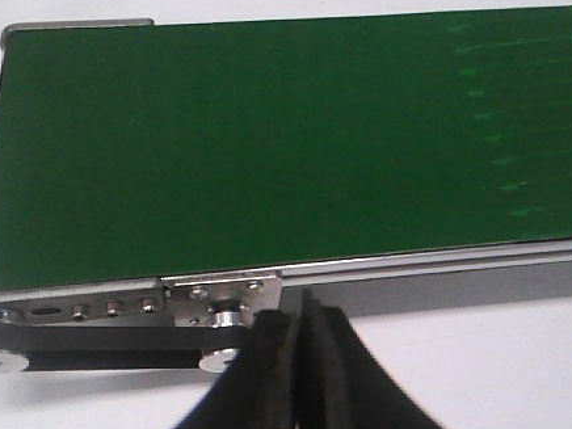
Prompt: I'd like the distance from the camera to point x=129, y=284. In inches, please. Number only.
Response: 10.7

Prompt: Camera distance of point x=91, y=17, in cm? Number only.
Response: 44.4

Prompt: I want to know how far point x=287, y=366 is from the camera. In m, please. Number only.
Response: 0.098

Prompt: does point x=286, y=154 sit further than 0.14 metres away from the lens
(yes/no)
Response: Yes.

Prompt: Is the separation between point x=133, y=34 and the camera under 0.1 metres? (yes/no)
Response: No.

